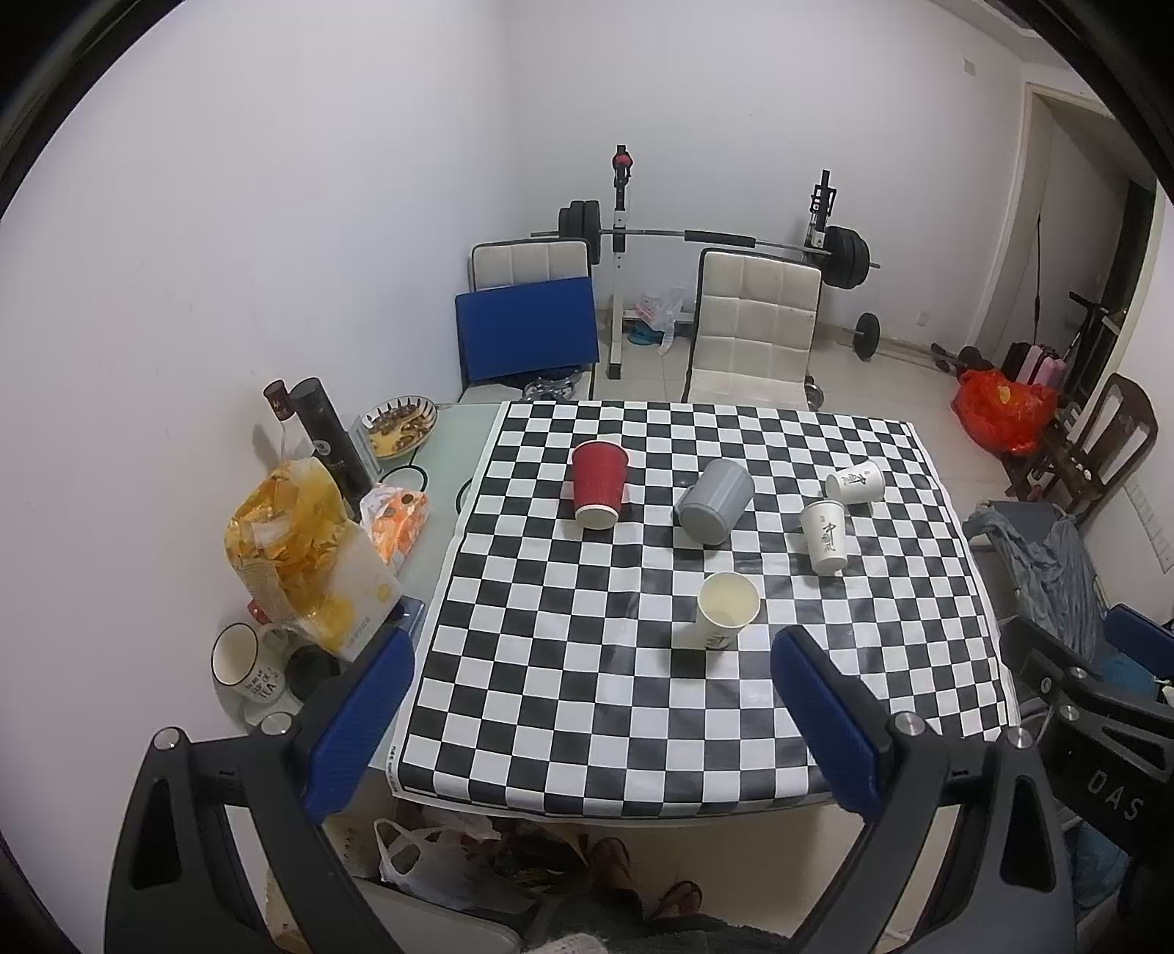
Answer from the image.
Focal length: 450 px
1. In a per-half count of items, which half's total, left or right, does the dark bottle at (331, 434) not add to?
right
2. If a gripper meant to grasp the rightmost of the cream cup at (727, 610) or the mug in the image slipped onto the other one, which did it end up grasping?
the mug
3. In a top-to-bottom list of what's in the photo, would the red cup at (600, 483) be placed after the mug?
no
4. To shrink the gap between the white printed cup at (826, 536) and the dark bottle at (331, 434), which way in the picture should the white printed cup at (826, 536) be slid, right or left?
left
